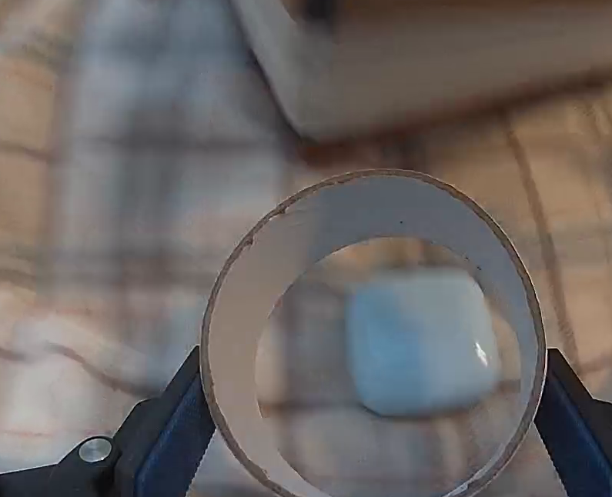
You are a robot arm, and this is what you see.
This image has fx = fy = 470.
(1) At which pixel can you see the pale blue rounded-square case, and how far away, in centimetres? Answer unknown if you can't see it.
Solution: (421, 347), 14.8 cm
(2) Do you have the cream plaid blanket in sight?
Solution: yes
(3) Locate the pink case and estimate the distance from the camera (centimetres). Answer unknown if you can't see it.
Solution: unknown
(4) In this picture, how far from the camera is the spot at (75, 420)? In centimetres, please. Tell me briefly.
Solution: Along the camera's viewing axis, the spot at (75, 420) is 12.4 cm out.
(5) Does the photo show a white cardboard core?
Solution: yes
